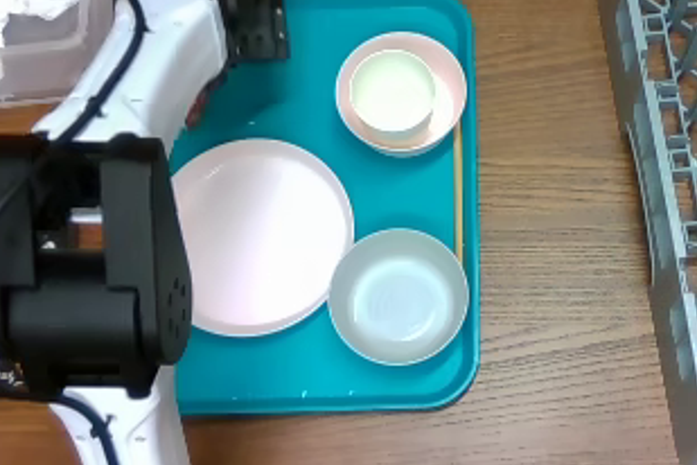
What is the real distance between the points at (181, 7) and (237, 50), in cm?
23.0
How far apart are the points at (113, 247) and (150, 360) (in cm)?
6.4
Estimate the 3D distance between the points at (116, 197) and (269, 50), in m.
0.390
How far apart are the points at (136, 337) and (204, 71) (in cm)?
20.4
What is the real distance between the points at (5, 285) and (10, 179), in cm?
5.5
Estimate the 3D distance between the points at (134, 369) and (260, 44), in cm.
40.4
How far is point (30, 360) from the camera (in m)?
0.537
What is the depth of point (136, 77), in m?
0.580
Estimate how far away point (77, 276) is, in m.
0.532
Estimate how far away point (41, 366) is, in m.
0.540
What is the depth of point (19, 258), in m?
0.520
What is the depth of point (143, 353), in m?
0.536
